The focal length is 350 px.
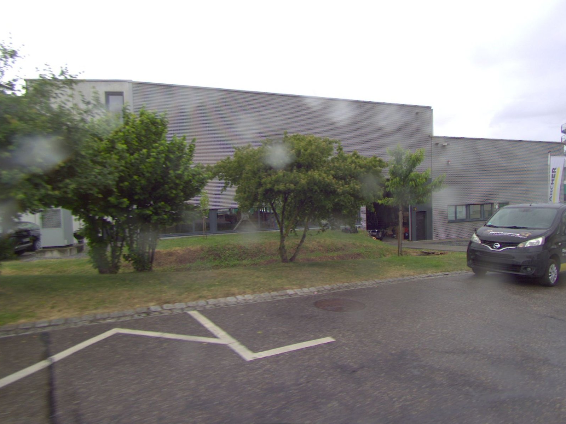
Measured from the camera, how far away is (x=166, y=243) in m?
15.0

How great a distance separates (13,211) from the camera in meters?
5.87

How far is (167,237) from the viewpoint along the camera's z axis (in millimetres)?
17187

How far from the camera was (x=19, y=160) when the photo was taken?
5.27 m

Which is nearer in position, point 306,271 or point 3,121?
point 3,121

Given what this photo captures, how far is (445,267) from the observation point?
368 inches

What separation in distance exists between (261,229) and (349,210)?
414 inches

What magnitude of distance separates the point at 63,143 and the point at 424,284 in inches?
273

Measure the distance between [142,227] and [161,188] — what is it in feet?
3.62

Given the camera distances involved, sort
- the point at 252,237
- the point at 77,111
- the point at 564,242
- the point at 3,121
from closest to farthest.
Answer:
the point at 3,121
the point at 77,111
the point at 564,242
the point at 252,237

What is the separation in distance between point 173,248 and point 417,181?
9.79 meters

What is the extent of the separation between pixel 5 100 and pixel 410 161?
975cm

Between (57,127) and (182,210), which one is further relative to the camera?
(182,210)

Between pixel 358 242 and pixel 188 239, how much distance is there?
834 cm

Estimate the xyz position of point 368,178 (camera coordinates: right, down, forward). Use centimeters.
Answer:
(203, -77, 821)

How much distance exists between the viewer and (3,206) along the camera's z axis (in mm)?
5171

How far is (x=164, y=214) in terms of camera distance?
7.54 m

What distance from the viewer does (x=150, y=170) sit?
24.4ft

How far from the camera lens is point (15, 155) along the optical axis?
201 inches

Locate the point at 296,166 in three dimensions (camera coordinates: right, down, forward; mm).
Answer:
(319, -1021, 8236)

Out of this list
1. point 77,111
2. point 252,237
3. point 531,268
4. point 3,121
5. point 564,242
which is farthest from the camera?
point 252,237

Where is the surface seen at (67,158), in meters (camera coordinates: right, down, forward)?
(-3.61, -0.86, 5.87)

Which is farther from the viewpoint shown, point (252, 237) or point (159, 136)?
point (252, 237)
